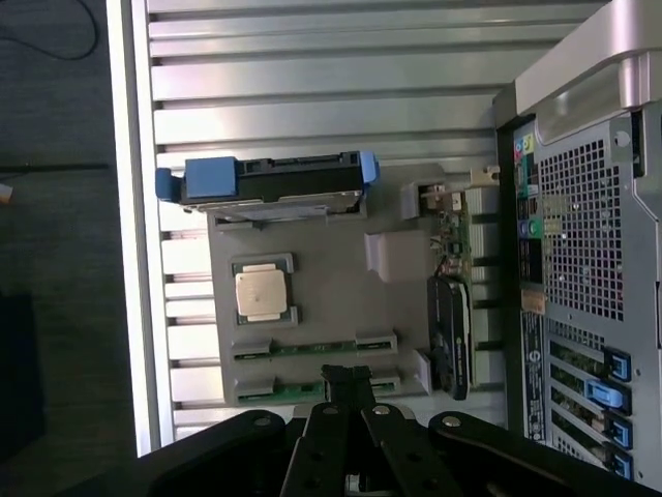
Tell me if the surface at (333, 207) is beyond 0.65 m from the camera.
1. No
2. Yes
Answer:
1
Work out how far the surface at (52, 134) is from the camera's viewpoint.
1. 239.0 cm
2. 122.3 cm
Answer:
2
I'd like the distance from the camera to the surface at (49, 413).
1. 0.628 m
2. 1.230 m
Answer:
2
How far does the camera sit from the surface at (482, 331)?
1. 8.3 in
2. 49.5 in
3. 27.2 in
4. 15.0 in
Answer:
4
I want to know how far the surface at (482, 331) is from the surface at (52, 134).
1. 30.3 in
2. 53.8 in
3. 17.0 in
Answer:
2
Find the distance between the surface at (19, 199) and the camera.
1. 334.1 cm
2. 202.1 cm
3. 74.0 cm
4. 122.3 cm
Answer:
4
